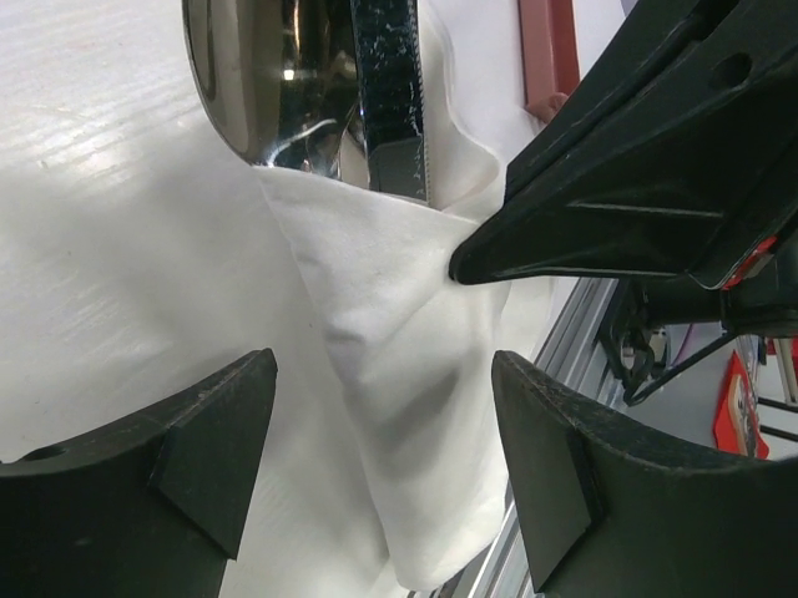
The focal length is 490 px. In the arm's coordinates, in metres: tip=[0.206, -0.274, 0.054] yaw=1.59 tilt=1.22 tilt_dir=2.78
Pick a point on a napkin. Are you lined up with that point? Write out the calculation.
Napkin: at (412, 336)
Going straight down, the gripper lands at: (383, 359)
Error right in the image ≈ -0.005 m (measured parallel to the ground, though from here the point appears right of the landing spot)
Error up in the image ≈ 0.005 m
Image right, in the arm's axes = (cos(yaw), sin(yaw)) = (cos(1.59), sin(1.59)) = (-0.019, 1.000)
Image up, in the arm's axes = (-sin(yaw), cos(yaw)) = (-1.000, -0.019)
Move = error right × image right + error up × image up = -0.005 × (-0.019, 1.000) + 0.005 × (-1.000, -0.019) = (-0.005, -0.005) m
Goal = tip + move = (0.206, -0.274) + (-0.005, -0.005) = (0.201, -0.279) m
Distance to move = √((-0.005)² + (-0.005)²) = 0.007 m
Lined up (within 0.02 m)? 0.007 < 0.02, so yes
